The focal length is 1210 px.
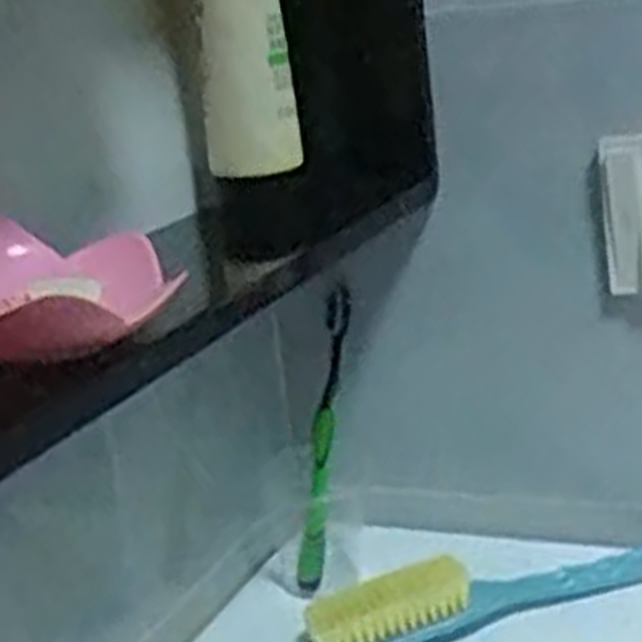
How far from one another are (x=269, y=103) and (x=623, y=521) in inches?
12.99

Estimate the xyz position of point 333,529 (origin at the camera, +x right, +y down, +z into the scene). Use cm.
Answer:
(0.8, 12.4, 71.7)

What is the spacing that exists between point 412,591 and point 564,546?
4.75 inches

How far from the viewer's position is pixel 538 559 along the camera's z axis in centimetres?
72.7

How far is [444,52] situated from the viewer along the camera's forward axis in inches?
26.89

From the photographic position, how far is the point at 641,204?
2.117 feet

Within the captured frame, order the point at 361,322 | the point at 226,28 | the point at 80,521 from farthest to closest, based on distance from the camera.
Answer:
the point at 361,322 > the point at 80,521 > the point at 226,28

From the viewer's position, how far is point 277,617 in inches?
27.42

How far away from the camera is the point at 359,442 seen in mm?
723

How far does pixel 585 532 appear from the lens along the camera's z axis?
723mm

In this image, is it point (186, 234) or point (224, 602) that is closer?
point (186, 234)

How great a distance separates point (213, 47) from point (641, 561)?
0.37 meters

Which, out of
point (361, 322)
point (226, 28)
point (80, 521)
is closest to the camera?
point (226, 28)

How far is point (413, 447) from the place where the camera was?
0.72 metres

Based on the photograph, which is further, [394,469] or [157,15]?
[394,469]

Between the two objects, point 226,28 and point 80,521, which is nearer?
point 226,28

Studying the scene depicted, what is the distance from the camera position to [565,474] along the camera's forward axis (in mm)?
718

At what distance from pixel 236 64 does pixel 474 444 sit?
274 mm

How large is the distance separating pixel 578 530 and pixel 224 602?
0.708ft

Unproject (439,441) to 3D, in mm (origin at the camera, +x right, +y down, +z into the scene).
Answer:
(72, 72, 724)

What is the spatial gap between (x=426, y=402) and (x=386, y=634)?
146mm

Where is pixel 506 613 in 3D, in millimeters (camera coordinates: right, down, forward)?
(104, 163, 668)

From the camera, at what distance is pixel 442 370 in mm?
725
